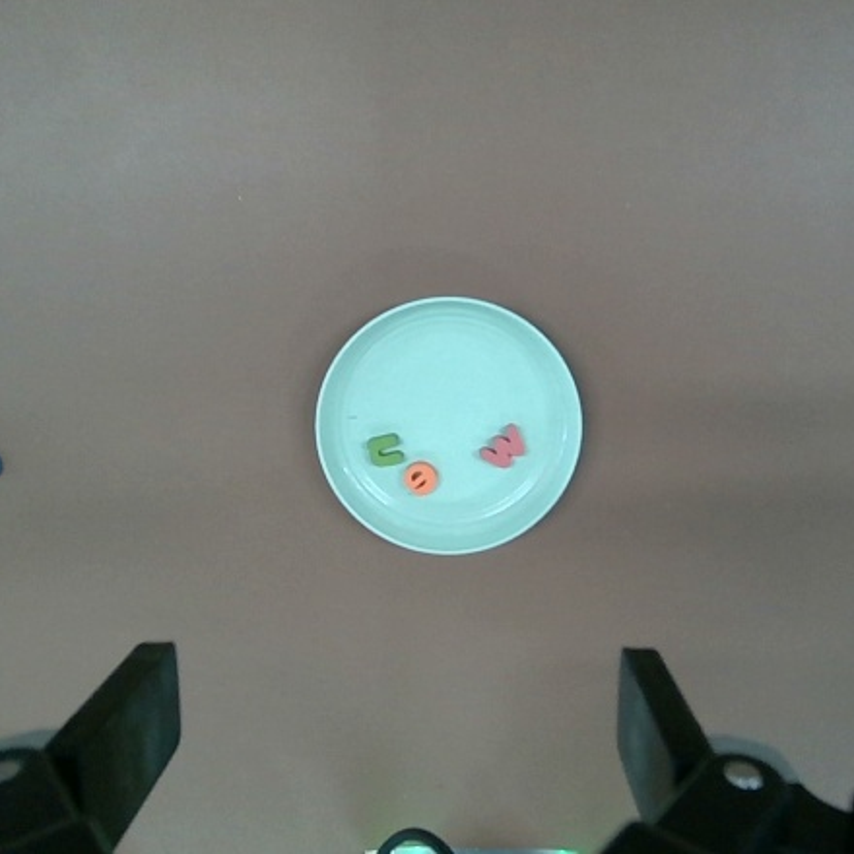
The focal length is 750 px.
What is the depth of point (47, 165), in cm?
54.7
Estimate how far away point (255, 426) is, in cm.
59.0
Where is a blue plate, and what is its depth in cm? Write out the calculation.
Location: (439, 373)
Edge pixels: (357, 333), (541, 517)
Size in the image = √((541 - 357)² + (517 - 333)²) = 260 px
Real size ≈ 19.9 cm
Distance from the camera = focal length × real size / size in the image = 750 × 19.9 / 260 = 57.4 cm
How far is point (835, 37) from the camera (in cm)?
52.0
